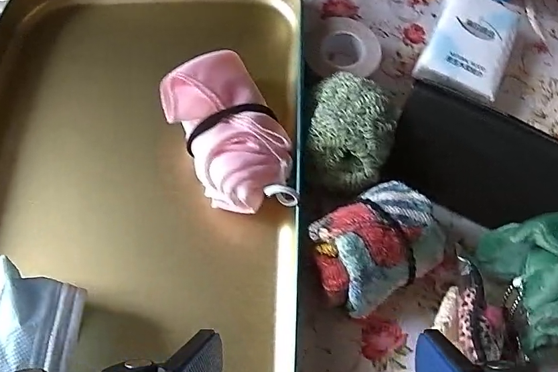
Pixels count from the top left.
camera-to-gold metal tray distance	0.300 meters
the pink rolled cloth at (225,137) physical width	0.047 meters
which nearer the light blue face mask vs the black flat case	The light blue face mask
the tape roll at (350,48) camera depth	0.293 meters
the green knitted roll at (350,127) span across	0.045 meters
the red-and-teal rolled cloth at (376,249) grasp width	0.067 meters
